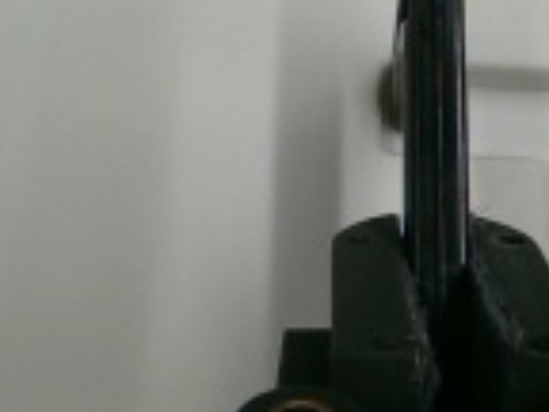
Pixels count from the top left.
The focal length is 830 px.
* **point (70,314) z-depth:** 0.18 metres
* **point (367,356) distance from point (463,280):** 0.02 metres
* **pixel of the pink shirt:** not found
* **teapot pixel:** not visible
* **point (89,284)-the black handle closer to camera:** the black handle
